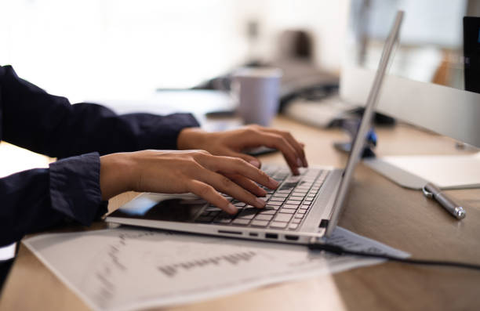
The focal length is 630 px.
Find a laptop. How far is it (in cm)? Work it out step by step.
Location: (285, 204)
Edges: (106, 220), (362, 150)
Apparent size = sqrt((362 - 106)^2 + (220 - 150)^2) = 265 px
Physical size ≈ 27.8 cm
Depth = focal length * physical size / apparent size = 630 * 27.8 / 265 = 66.1 cm
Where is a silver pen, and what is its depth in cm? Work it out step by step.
Location: (444, 200)
Edges: (424, 186), (464, 217)
Apparent size = sqrt((464 - 424)^2 + (217 - 186)^2) = 51 px
Physical size ≈ 6.0 cm
Depth = focal length * physical size / apparent size = 630 * 6.0 / 51 = 74.1 cm
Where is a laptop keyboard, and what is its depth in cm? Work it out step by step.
Location: (277, 202)
Edges: (195, 221), (327, 174)
Apparent size = sqrt((327 - 195)^2 + (221 - 174)^2) = 140 px
Physical size ≈ 15.1 cm
Depth = focal length * physical size / apparent size = 630 * 15.1 / 140 = 68.0 cm
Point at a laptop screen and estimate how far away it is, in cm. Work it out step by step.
Location: (365, 122)
Edges: (329, 235), (401, 11)
Apparent size = sqrt((401 - 329)^2 + (235 - 11)^2) = 235 px
Physical size ≈ 22.9 cm
Depth = focal length * physical size / apparent size = 630 * 22.9 / 235 = 61.4 cm
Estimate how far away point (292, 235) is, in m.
0.613
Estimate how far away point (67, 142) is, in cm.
89.4
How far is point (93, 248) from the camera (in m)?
0.609
